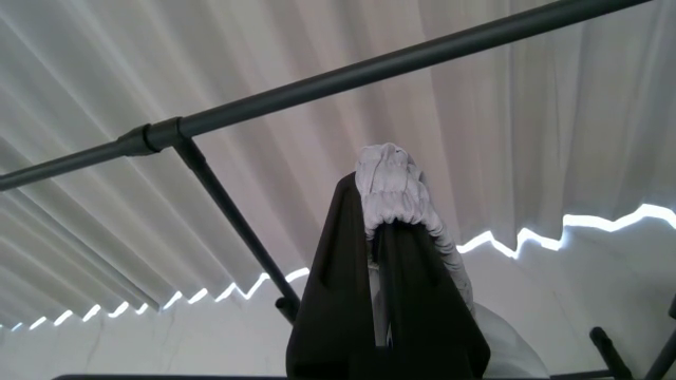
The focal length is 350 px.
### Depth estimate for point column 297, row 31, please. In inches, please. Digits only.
36.1

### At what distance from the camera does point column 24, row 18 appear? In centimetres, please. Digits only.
91.3

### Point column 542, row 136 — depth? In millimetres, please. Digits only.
1092

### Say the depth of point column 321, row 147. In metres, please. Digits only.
1.160

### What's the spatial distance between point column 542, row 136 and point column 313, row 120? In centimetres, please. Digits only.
73.7

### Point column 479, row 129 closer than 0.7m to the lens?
no

